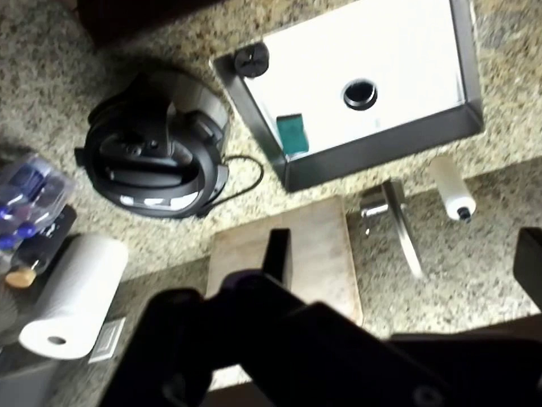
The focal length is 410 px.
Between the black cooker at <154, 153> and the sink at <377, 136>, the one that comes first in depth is the black cooker.
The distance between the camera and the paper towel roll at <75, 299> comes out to 1004 mm.
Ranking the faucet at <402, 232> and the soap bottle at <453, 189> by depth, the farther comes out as the soap bottle.
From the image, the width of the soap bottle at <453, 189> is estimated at 67 mm.
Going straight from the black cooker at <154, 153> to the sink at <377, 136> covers 646 mm.
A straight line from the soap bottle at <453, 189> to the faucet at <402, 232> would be 279 mm long.
